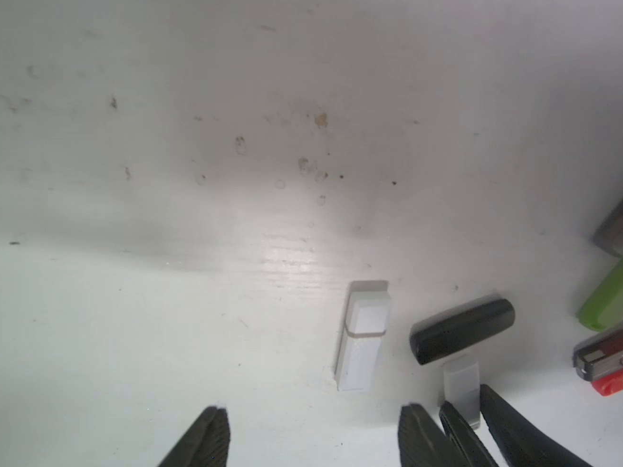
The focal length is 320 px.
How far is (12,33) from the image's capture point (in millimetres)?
84

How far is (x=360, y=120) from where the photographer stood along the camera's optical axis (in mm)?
108

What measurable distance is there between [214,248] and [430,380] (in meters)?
0.14

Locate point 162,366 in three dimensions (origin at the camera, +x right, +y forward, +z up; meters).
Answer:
(-0.064, 0.138, -0.054)

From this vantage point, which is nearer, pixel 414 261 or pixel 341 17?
pixel 341 17

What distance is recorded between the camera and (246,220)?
0.12 metres

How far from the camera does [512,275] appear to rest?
0.15 metres

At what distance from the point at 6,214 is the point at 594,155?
0.704 feet

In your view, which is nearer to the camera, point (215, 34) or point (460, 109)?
point (215, 34)

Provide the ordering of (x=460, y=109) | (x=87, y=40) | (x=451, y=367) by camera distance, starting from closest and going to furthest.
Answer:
(x=87, y=40) < (x=460, y=109) < (x=451, y=367)

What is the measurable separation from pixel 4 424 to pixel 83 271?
84 mm

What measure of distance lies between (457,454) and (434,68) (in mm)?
103

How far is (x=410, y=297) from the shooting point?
5.75 inches

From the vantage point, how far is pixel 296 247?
12.4cm

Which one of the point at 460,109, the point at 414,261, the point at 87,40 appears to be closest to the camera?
the point at 87,40

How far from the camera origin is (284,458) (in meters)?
0.18

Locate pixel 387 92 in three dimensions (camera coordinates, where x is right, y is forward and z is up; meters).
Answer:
(0.025, 0.105, 0.043)

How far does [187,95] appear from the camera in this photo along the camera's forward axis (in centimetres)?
9.6

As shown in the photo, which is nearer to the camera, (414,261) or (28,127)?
(28,127)

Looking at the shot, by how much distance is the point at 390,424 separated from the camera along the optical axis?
18.7 cm

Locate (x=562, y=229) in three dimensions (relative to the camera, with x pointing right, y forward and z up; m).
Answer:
(0.115, 0.144, 0.002)

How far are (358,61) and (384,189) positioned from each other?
1.65 inches

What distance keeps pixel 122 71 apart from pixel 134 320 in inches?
3.29
